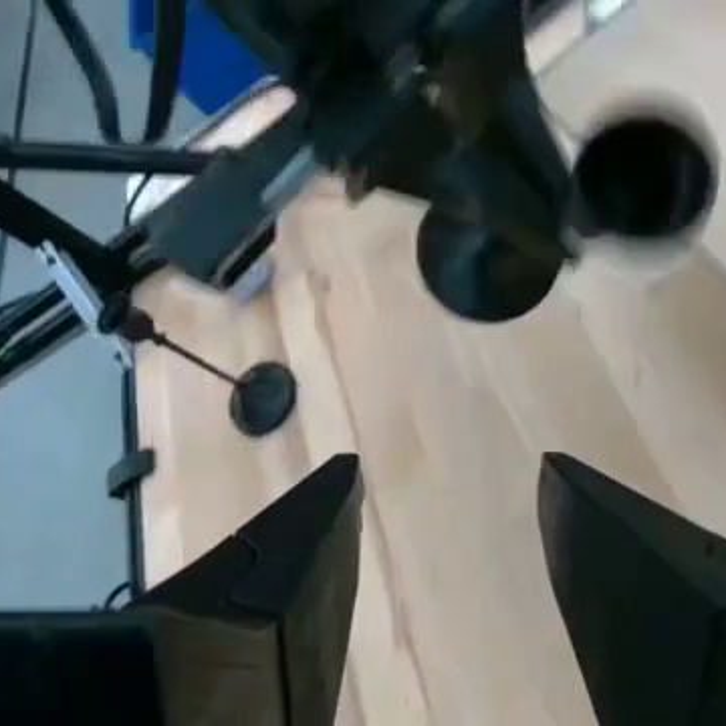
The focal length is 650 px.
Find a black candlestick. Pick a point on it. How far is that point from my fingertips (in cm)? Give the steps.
Where the fingertips would meet: pixel (445, 478), depth ≈ 10.9 cm
Black candlestick: pixel (265, 390), depth ≈ 56.9 cm
Ahead = object depth - fingertip depth = 56.9 - 10.9 = 46.0 cm
Right of the fingertips ≈ -11.2 cm
Down from the fingertips ≈ 0.2 cm
Straight-line distance = √(ahead² + right² + down²) = √(46.0² + (-11.2)² + 0.2²) = 47.3 cm
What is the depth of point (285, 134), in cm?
18.5
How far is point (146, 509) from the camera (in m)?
0.599
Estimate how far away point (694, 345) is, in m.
0.409
